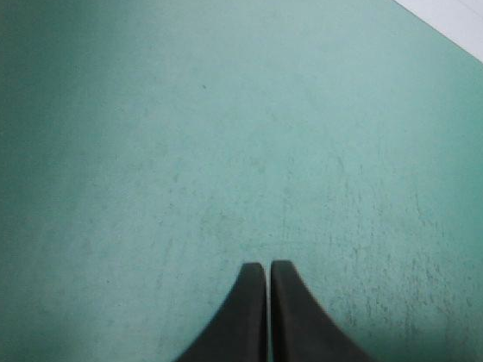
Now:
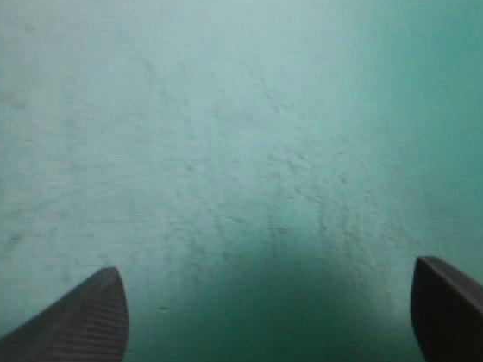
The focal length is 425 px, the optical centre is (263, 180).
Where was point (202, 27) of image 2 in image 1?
[382, 142]
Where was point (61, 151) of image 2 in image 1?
[275, 210]
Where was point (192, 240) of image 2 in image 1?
[346, 311]
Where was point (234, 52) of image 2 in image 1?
[401, 167]
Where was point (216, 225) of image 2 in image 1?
[365, 305]
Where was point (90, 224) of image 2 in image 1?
hidden
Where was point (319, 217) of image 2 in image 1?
[445, 329]
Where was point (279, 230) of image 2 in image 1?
[411, 328]
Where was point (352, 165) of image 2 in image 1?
[479, 292]
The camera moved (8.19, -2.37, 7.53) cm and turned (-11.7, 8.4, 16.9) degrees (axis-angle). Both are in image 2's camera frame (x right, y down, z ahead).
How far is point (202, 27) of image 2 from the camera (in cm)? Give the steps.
In image 1: (382, 142)
Lens distortion: small
Without the rotation = (382, 142) rotated by (11.7, -8.4, -16.9) degrees = (292, 30)
Shift in x = 292 - 202 = 90 px
Pixels from centre = 292 - 263 = 29 px
Depth = (focal length × move right - pixels from centre × move ahead) / shift = (425 × 8.19 - 29 × 7.53) / 90 = (3480.75 - 218.37) / 90 = 3262.38 / 90 = 36.2 cm
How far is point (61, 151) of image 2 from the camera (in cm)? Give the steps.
In image 1: (275, 210)
Lens distortion: small
Without the rotation = (275, 210) rotated by (11.7, -8.4, -16.9) degrees = (208, 128)
Shift in x = 208 - 61 = 147 px
Pixels from centre = 208 - 263 = -55 px
Depth = (focal length × move right - pixels from centre × move ahead) / shift = (425 × 8.19 - (-55) × 7.53) / 147 = (3480.75 - (-414.15)) / 147 = 3894.9 / 147 = 26.5 cm
